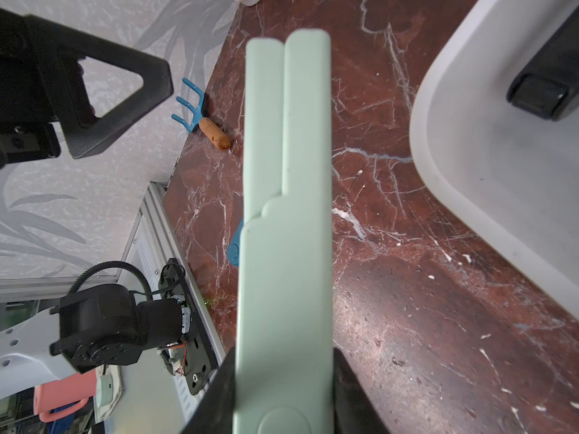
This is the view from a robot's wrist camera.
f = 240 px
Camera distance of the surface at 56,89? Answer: Roughly 13.0 cm.
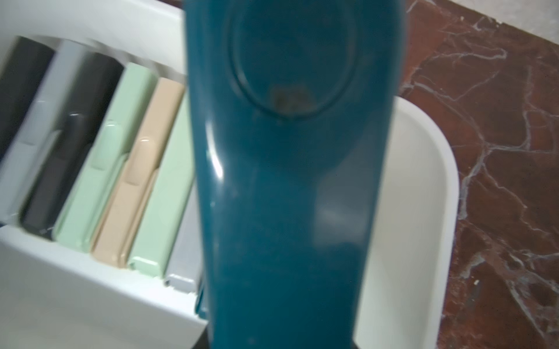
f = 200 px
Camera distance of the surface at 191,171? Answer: Roughly 15.0 cm.
